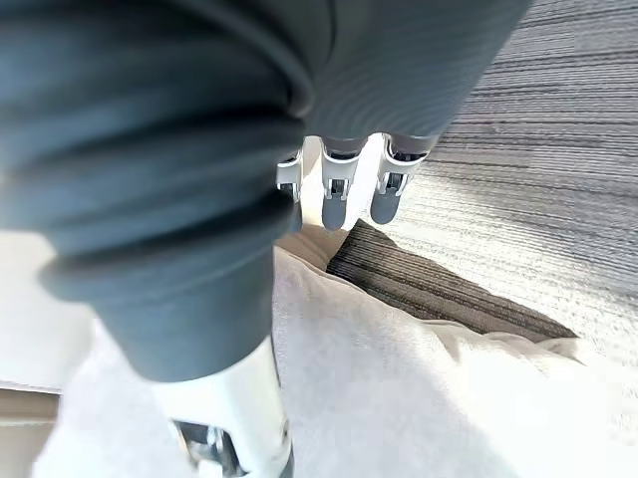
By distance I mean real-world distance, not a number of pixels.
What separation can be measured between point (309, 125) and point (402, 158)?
0.231ft

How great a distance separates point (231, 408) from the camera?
7.0 cm

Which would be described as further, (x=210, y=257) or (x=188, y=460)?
(x=188, y=460)

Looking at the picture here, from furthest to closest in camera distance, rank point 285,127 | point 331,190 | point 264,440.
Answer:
1. point 331,190
2. point 264,440
3. point 285,127

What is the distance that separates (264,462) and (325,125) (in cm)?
9.4

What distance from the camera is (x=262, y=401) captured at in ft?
0.248

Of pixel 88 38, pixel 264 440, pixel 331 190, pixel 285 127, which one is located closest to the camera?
pixel 88 38

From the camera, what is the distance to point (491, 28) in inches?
2.37

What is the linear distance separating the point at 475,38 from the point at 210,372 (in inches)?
3.52

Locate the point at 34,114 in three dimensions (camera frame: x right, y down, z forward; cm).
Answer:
(-3.6, -1.8, 3.8)

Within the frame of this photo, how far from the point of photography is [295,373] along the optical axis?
182mm

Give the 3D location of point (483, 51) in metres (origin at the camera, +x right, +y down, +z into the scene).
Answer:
(0.038, -0.045, 0.067)

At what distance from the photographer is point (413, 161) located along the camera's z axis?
0.138 meters

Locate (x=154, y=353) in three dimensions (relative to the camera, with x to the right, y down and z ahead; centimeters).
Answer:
(-3.2, 2.0, 6.1)

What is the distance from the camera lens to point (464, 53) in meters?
0.064

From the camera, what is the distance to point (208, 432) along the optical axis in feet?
0.234

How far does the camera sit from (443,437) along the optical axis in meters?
0.175

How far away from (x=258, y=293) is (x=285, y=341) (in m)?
0.137

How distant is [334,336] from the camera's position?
0.205 metres

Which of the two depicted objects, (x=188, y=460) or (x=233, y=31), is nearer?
(x=233, y=31)

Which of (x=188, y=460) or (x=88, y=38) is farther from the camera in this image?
(x=188, y=460)

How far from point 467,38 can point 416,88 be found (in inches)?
0.55
